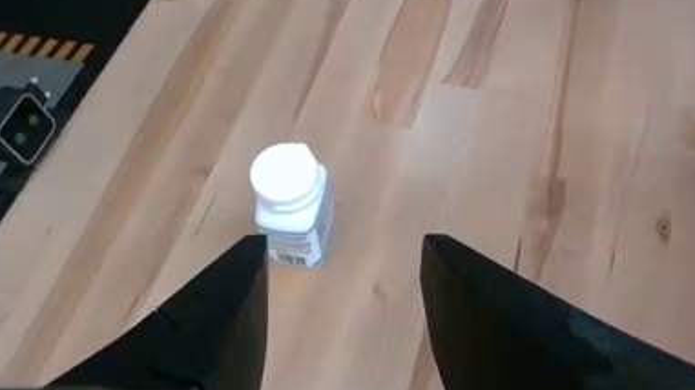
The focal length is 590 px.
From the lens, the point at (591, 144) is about 43 cm away.
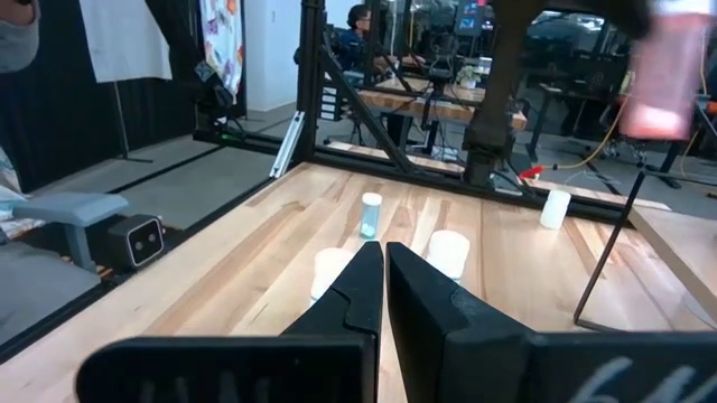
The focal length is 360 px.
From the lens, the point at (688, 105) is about 18 cm away.
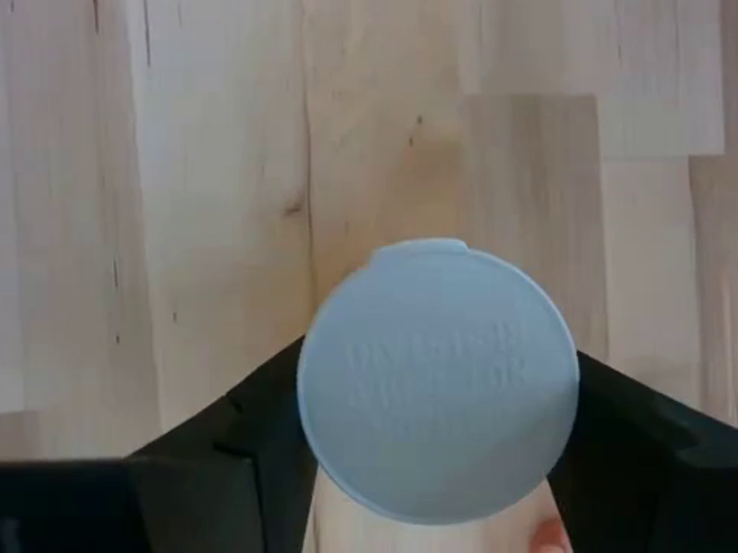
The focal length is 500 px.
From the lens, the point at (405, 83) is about 15 cm away.
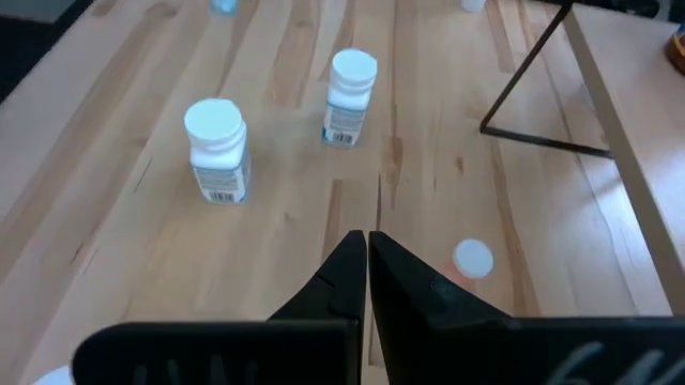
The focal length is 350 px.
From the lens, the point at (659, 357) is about 3 cm away.
